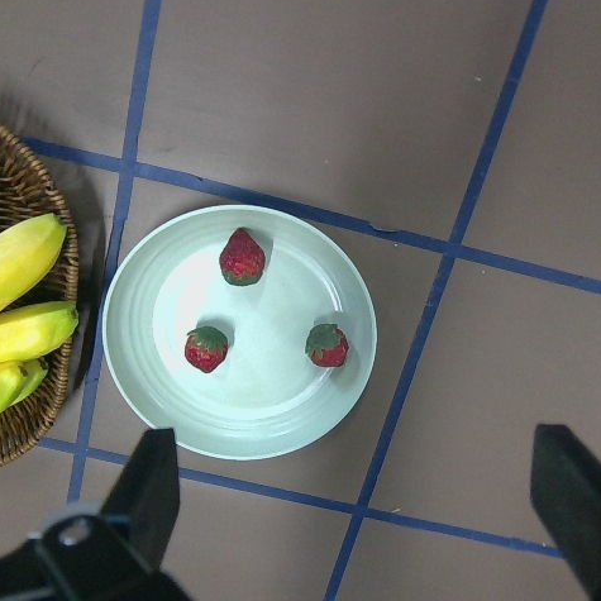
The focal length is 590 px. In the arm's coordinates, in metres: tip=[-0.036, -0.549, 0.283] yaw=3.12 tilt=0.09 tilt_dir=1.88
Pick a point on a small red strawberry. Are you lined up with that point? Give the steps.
Small red strawberry: at (243, 256)
Where the gripper would land: (325, 245)
Offset right in the image ≈ -0.055 m
Offset up in the image ≈ -0.004 m
Image right, in the arm's axes = (cos(yaw), sin(yaw)) = (cos(3.12), sin(3.12)) = (-1.000, 0.022)
Image up, in the arm's axes = (-sin(yaw), cos(yaw)) = (-0.022, -1.000)
Move = offset right × image right + offset up × image up = -0.055 × (-1.000, 0.022) + (-0.004) × (-0.022, -1.000) = (0.055, 0.003) m
Goal = tip + move = (-0.036, -0.549) + (0.055, 0.003) = (0.019, -0.546) m
Distance to move = √(0.055² + 0.003²) = 0.055 m
Lined up (within 0.02 m)? 0.055 ≥ 0.02, so no
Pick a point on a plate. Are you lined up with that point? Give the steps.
Plate: at (266, 404)
Where the gripper would land: (325, 245)
Offset right in the image ≈ -0.047 m
Offset up in the image ≈ -0.129 m
Image right, in the arm's axes = (cos(yaw), sin(yaw)) = (cos(3.12), sin(3.12)) = (-1.000, 0.022)
Image up, in the arm's axes = (-sin(yaw), cos(yaw)) = (-0.022, -1.000)
Move = offset right × image right + offset up × image up = -0.047 × (-1.000, 0.022) + (-0.129) × (-0.022, -1.000) = (0.050, 0.128) m
Goal = tip + move = (-0.036, -0.549) + (0.050, 0.128) = (0.014, -0.421) m
Distance to move = √(0.050² + 0.128²) = 0.137 m
Lined up (within 0.02 m)? 0.137 ≥ 0.02, so no
